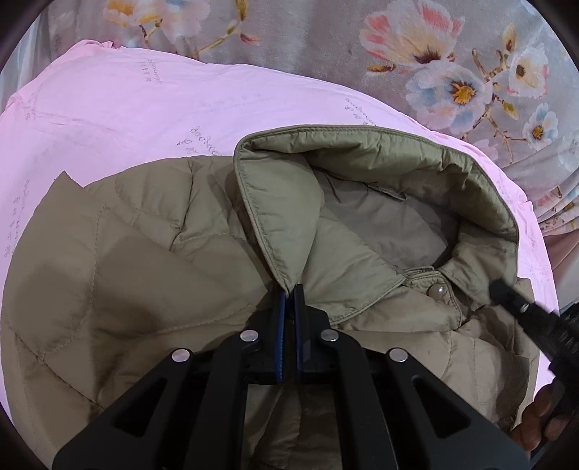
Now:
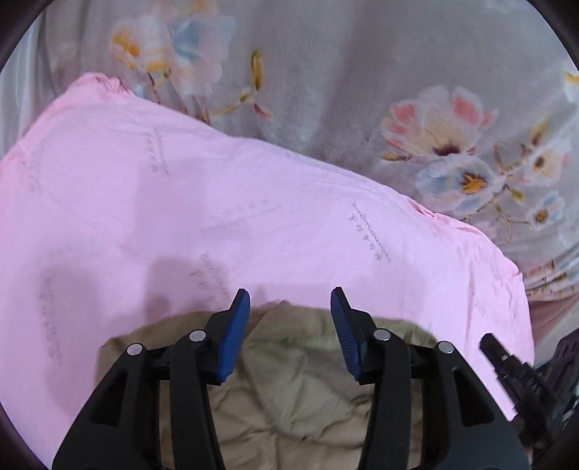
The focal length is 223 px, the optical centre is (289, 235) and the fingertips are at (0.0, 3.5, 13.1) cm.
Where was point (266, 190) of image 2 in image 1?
[257, 88]
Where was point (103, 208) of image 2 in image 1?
[95, 108]
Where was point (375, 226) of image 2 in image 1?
[372, 118]
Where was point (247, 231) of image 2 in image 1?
[240, 113]
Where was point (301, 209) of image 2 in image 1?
[294, 99]
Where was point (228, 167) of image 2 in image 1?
[219, 78]
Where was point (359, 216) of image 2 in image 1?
[354, 107]
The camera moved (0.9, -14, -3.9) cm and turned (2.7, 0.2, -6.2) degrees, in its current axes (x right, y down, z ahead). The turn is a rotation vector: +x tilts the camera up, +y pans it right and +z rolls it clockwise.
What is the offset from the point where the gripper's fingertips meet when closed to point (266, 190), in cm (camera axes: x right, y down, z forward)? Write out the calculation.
In image 1: (257, 88)
Lens distortion: too large to triangulate
Depth by eye ≈ 32.5 cm
Right of the camera = (x - centre x) × depth / focal length = (266 - 289) × 32.5 / 223 = -3.4 cm
Down from the camera = (y - centre y) × depth / focal length = (190 - 235) × 32.5 / 223 = -6.6 cm
Offset = (right, down, depth) - fingertips = (-3.4, -6.6, 32.5) - (0.0, 3.5, 13.1) = (-3.4, -10.1, 19.4) cm
Between the fingers? no
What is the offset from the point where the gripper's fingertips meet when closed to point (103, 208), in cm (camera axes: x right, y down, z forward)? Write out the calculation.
In image 1: (95, 108)
Lens distortion: too large to triangulate
Depth by eye ≈ 20.4 cm
Right of the camera ≈ -23.2 cm
Down from the camera ≈ -3.4 cm
Offset = (right, down, depth) - fingertips = (-23.2, -3.4, 20.4) - (0.0, 3.5, 13.1) = (-23.2, -6.9, 7.3) cm
Between the fingers? no
